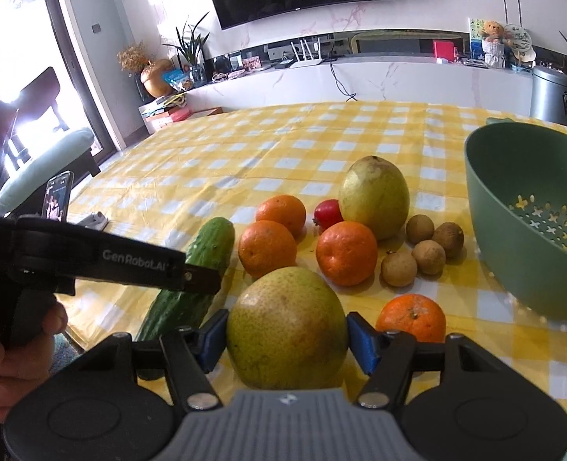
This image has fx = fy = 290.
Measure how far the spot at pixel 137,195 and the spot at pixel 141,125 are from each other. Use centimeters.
267.9
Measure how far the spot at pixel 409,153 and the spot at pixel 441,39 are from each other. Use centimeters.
167.9
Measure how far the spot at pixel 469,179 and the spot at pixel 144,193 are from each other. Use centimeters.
44.4
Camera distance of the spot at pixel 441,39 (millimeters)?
1327
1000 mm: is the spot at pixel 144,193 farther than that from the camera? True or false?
False
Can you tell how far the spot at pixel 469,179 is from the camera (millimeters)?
164
